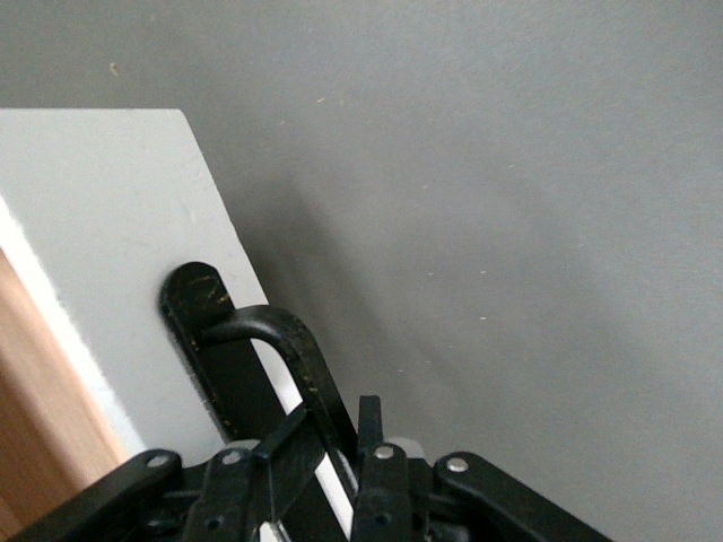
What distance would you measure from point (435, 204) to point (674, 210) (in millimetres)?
131

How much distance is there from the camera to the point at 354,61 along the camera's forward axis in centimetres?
25.3

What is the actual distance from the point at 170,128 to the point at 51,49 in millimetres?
218

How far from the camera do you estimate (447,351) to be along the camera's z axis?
0.994 ft

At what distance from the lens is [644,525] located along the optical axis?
311mm

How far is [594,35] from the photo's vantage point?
8.69 inches

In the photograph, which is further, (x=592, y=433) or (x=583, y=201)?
(x=592, y=433)

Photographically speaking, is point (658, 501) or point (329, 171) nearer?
point (329, 171)

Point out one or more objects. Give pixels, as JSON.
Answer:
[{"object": "thin black wire handle", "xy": [289, 350]}]

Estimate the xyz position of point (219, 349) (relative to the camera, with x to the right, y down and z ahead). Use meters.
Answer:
(-0.049, 0.025, 0.149)

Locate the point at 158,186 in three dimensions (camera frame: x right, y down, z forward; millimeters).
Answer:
(-71, -31, 149)

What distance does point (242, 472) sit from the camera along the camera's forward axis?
105 mm

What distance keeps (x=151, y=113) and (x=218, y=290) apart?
6.9 centimetres

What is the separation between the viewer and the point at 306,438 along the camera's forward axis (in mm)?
142

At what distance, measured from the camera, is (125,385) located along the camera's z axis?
122 millimetres

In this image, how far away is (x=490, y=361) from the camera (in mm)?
298

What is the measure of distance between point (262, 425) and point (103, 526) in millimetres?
68

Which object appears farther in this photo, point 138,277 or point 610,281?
point 610,281
